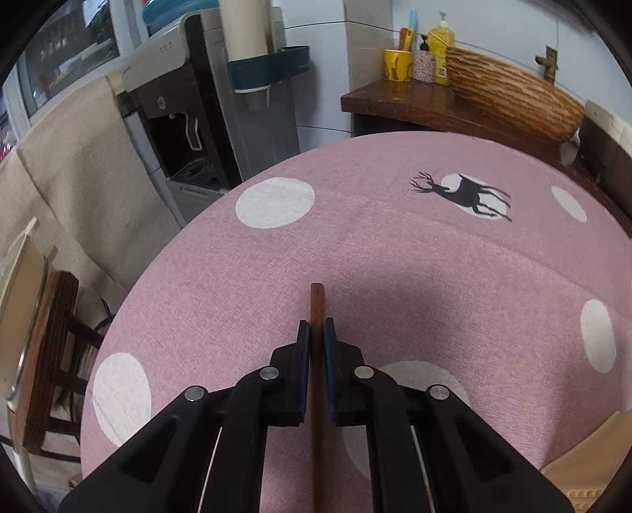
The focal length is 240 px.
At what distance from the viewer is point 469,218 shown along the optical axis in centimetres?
17.1

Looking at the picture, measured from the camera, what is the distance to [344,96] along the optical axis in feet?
1.366

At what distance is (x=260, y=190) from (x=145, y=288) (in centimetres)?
13.5

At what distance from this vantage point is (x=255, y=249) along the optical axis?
0.559 ft

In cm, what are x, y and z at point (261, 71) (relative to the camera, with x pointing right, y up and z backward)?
(-9.4, 33.1, -31.0)

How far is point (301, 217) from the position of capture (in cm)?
18.6

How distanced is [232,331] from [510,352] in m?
0.170

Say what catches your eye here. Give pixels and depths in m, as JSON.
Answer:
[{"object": "brown wooden chopstick", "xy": [316, 304], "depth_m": 0.136}, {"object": "pink spotted tablecloth", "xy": [395, 257], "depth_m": 0.155}]

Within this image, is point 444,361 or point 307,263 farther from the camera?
point 307,263

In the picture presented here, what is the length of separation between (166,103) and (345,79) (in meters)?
0.404

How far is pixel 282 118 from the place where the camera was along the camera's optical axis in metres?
0.536

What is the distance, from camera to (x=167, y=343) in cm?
13.0

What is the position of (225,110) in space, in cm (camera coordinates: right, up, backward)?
(-17.6, 29.9, -37.6)

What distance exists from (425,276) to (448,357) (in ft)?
0.177

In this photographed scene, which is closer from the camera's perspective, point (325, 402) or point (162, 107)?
point (325, 402)

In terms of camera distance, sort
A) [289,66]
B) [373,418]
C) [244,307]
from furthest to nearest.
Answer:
[289,66] → [244,307] → [373,418]

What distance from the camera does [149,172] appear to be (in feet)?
1.848

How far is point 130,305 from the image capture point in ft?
0.491
